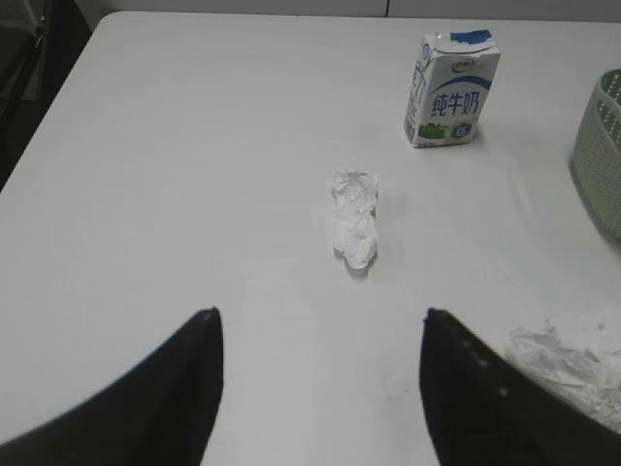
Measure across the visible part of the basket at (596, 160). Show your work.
Physical span: about 11.8 cm
Edges: (595, 84), (595, 220)
Span in pixels = 220 - 84 = 136 px
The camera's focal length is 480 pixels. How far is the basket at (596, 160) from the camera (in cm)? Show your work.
Depth = focal length * physical span / span in pixels = 480 * 11.8 / 136 = 41.6 cm
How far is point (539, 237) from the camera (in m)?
0.412
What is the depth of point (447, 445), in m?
0.099
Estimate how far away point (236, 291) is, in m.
0.382
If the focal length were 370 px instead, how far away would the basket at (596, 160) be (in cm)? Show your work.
Depth = focal length * physical span / span in pixels = 370 * 11.8 / 136 = 32.1 cm
